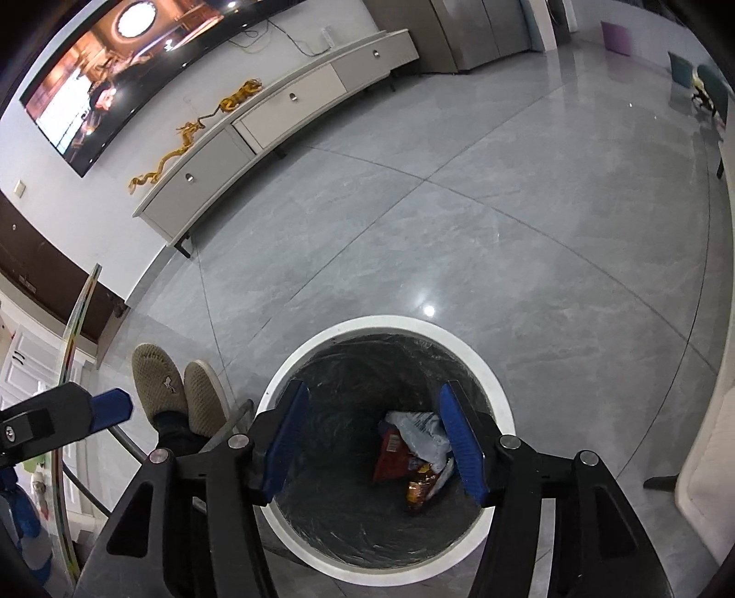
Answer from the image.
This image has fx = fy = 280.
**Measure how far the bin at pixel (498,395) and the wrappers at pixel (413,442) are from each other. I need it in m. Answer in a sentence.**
The bin at pixel (498,395) and the wrappers at pixel (413,442) sit about 0.196 m from each other.

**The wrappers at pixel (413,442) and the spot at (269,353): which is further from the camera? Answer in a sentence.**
Comparing the wrappers at pixel (413,442) with the spot at (269,353), the object at greater depth is the spot at (269,353).

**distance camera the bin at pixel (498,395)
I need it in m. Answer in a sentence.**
The camera is separated from the bin at pixel (498,395) by 0.186 m.

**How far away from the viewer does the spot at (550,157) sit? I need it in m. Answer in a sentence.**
The camera sees the spot at (550,157) at a depth of 0.613 m.

